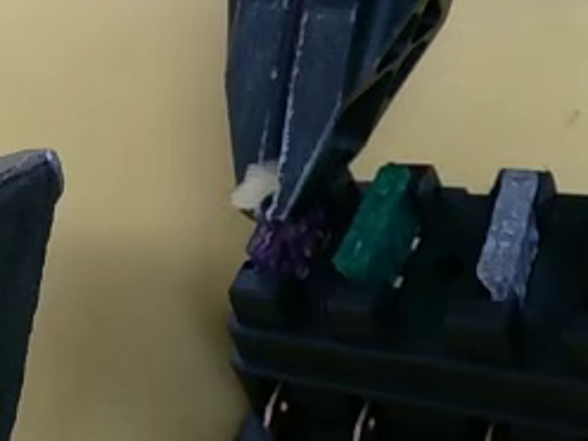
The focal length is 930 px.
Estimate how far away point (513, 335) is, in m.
0.117
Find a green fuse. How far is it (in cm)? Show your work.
Location: (380, 238)
Endpoints: (359, 281), (411, 172)
Size in pixels = sqrt((411 - 359)**2 + (281 - 172)**2) = 121 px
True size ~ 1.7 cm
Distance from the camera = focal length * true size / size in pixels = 930 * 1.7 / 121 = 13.1 cm
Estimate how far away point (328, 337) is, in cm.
12.6
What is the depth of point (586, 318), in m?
0.114
